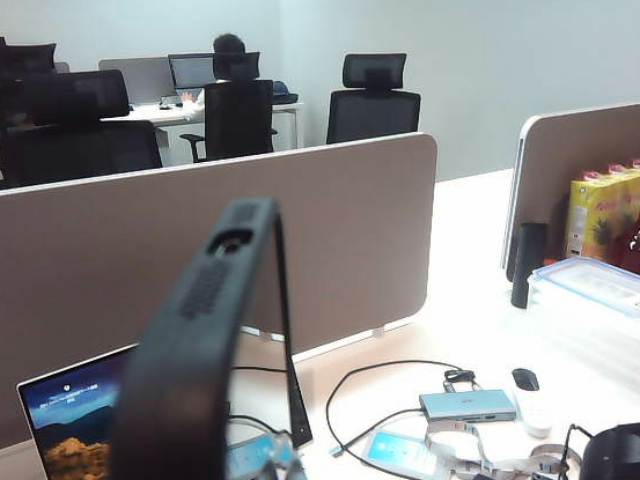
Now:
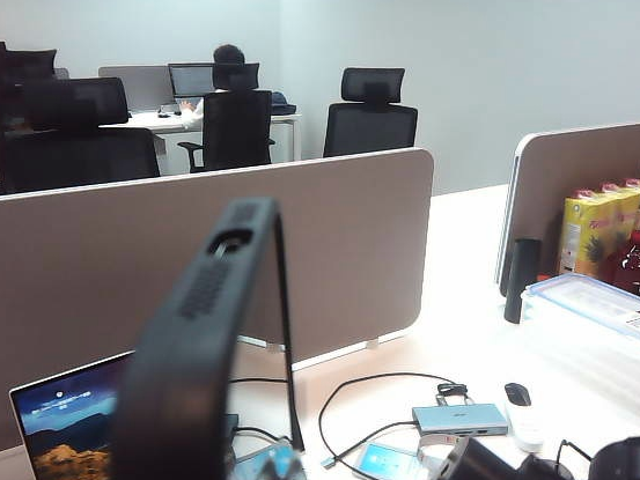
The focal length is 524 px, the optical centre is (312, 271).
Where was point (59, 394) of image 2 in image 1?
[67, 388]
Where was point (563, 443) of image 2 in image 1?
[571, 427]
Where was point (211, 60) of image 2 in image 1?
[211, 51]
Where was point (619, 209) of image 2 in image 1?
[626, 191]
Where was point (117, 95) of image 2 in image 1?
[117, 88]
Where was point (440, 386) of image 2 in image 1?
[447, 373]
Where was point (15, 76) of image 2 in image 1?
[15, 72]
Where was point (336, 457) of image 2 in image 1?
[343, 446]
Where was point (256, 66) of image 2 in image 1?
[256, 55]
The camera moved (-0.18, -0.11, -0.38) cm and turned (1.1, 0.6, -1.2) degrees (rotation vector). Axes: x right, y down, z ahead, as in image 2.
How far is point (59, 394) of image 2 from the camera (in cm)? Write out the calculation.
In image 1: (67, 388)
Lens distortion: small
Corrected for the turn = (67, 388) rotated by (-1.1, -0.6, 1.2) degrees = (57, 394)
Disparity in x = 57 - 59 = -2 px, too small to triangulate
Estimated depth ≈ 54.0 cm
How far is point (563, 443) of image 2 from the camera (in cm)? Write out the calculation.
In image 1: (571, 427)
Lens distortion: small
Corrected for the turn = (571, 427) rotated by (-1.1, -0.6, 1.2) degrees = (562, 443)
Disparity in x = 562 - 563 = -1 px, too small to triangulate
Estimated depth ≈ 68.8 cm
